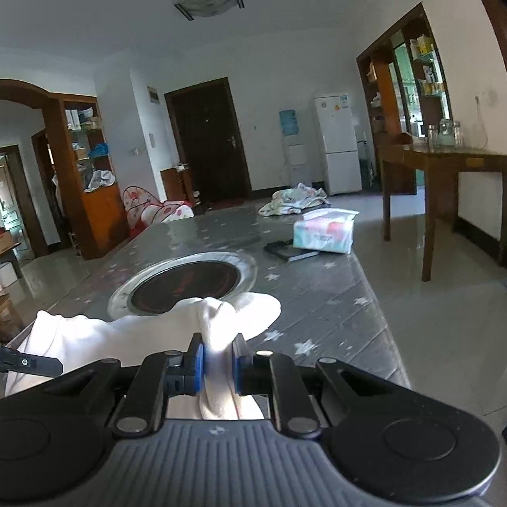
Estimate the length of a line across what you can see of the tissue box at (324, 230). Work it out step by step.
Actual size ≈ 8.7 cm
Edge pixels: (322, 251), (327, 208)
Apparent size = √((327 - 322)² + (251 - 208)²) = 43 px
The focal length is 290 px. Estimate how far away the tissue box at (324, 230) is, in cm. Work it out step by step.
Depth = focal length × actual size / apparent size = 290 × 8.7 / 43 = 58.7 cm
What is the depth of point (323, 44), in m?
3.190
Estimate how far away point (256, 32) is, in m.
3.355
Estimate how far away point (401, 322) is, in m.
1.228
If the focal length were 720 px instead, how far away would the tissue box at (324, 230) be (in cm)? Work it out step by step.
Depth = focal length × actual size / apparent size = 720 × 8.7 / 43 = 145.7 cm
